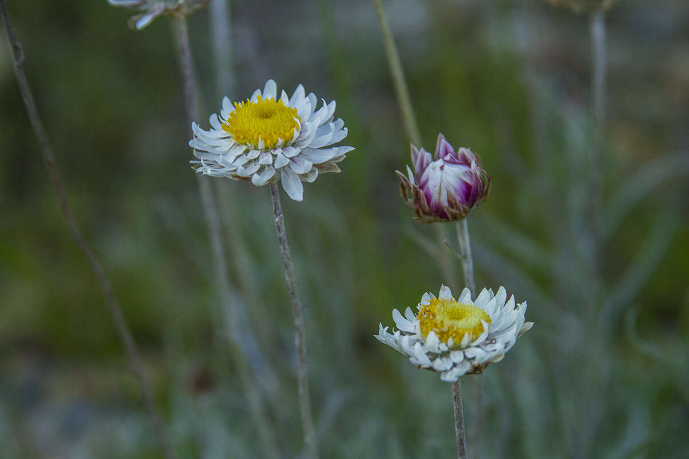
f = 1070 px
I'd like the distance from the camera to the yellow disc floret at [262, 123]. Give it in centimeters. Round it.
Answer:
around 22 cm
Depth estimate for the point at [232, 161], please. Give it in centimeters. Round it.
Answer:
around 22 cm
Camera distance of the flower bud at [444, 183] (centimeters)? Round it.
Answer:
around 21 cm
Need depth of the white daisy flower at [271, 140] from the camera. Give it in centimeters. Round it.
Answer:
around 21 cm
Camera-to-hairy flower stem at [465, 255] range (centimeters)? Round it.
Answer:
around 22 cm
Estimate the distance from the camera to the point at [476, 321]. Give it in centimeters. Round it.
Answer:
around 20 cm
